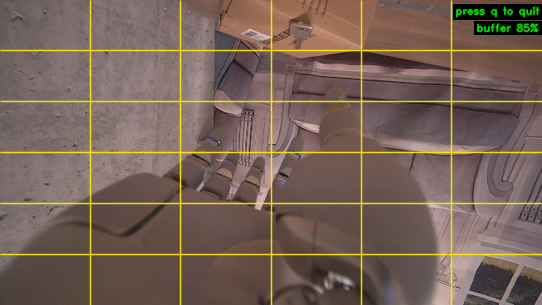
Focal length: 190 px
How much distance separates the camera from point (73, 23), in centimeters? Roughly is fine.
28 cm
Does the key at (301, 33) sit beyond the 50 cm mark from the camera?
Nope
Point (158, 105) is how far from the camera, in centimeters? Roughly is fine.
48 cm
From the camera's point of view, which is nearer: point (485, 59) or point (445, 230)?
Point (485, 59)
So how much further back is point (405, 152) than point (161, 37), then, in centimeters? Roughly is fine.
11 cm
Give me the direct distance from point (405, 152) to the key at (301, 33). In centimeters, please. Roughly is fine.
50 cm
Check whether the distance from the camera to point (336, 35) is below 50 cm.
Yep
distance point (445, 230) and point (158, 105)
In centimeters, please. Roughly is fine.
89 cm
